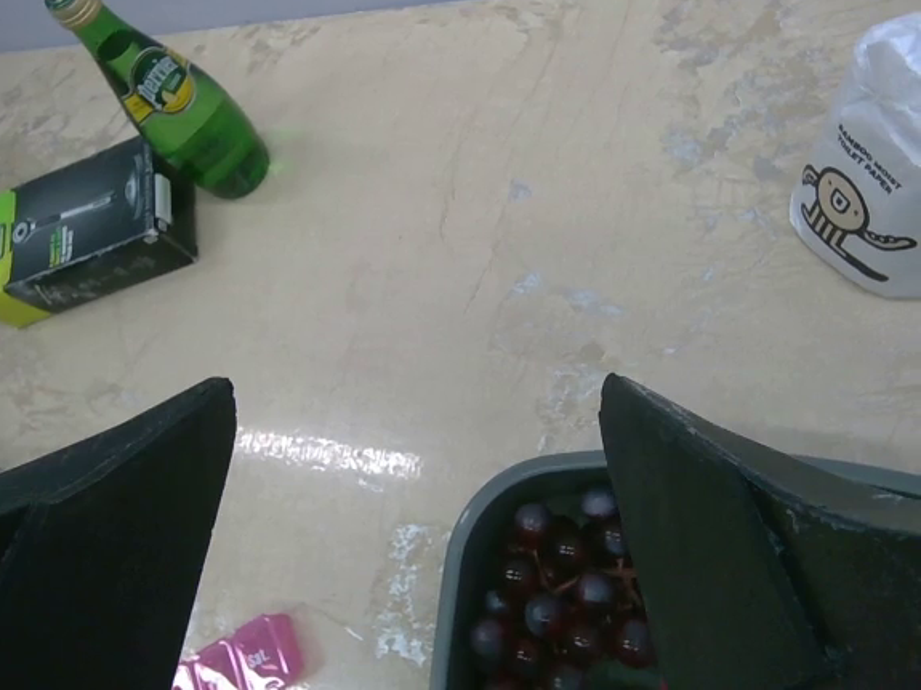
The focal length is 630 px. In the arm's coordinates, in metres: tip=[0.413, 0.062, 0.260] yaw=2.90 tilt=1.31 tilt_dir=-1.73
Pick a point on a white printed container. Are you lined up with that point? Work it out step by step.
White printed container: pixel (865, 164)
Where the gripper would land if lowered straight down: (533, 501)
Offset right in the image: about 0.168 m
Offset up in the image: about 0.135 m
Image right, in the arm's axes = (cos(yaw), sin(yaw)) = (cos(2.90), sin(2.90)) = (-0.971, 0.239)
Image up, in the arm's axes = (-sin(yaw), cos(yaw)) = (-0.239, -0.971)
Move = offset right * image right + offset up * image up = 0.168 * (-0.971, 0.239) + 0.135 * (-0.239, -0.971) = (-0.195, -0.091) m
Goal = tip + move = (0.413, 0.062) + (-0.195, -0.091) = (0.218, -0.029) m
Length of the move = sqrt((-0.195)^2 + (-0.091)^2) = 0.215 m
Lined up (within 0.02 m)? 0.215 >= 0.02, so no
